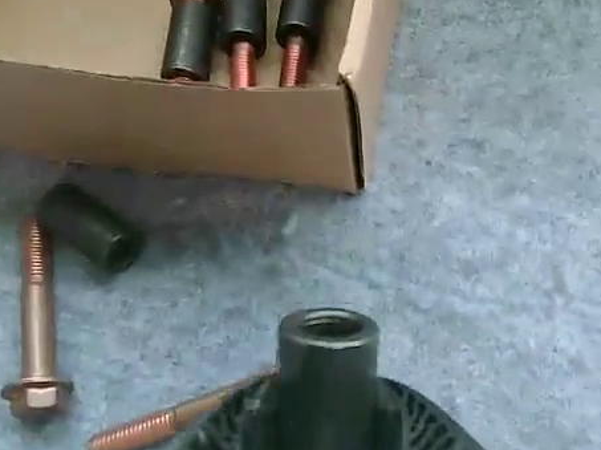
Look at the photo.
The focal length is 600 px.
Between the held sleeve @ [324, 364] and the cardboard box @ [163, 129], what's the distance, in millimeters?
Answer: I'd say 120 millimeters.
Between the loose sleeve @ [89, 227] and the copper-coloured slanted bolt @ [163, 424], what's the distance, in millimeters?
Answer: I'd say 72 millimeters.
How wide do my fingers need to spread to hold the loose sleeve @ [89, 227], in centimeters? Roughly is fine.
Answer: That'd be about 2 centimeters.
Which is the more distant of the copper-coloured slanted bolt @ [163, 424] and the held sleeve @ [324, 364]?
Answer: The copper-coloured slanted bolt, by depth.
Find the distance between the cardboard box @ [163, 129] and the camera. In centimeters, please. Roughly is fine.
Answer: Depth: 19 centimeters.
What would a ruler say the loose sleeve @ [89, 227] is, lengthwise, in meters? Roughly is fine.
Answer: Estimated 0.04 meters.
